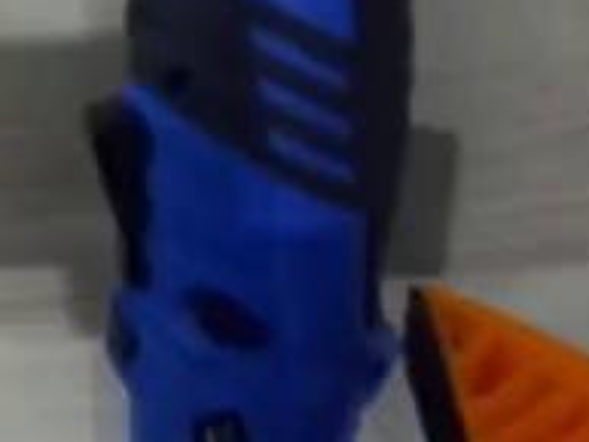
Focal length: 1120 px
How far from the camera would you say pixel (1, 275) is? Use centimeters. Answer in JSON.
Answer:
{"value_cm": 24.0}
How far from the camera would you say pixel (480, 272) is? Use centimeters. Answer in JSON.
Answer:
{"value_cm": 25.1}
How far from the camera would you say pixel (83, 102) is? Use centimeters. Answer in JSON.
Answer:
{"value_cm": 22.3}
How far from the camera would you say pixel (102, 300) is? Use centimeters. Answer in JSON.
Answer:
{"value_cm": 24.5}
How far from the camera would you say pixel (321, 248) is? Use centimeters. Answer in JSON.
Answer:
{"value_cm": 20.1}
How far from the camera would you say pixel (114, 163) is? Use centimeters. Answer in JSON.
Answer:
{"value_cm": 20.1}
